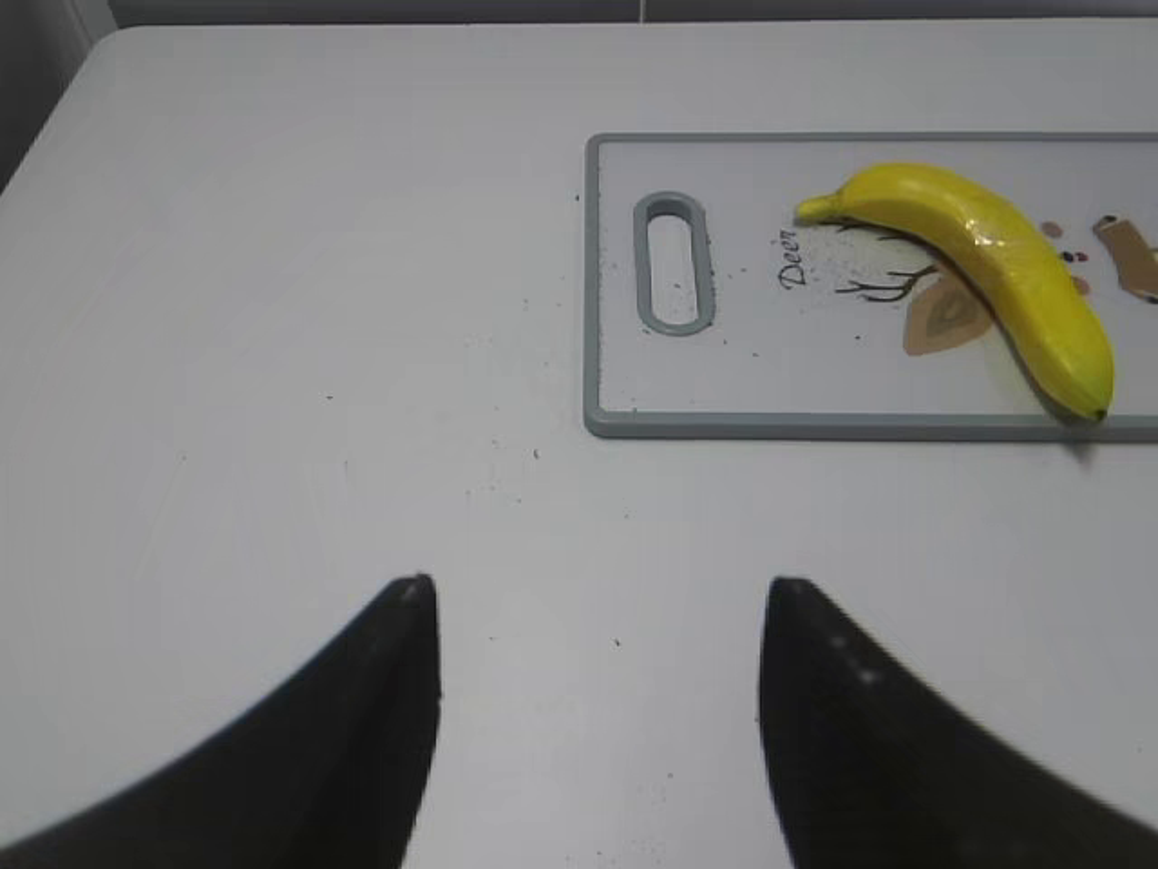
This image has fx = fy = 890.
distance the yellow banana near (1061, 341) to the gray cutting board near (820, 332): 104mm
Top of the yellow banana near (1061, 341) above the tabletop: 39mm
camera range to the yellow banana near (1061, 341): 398mm
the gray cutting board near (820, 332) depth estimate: 441mm
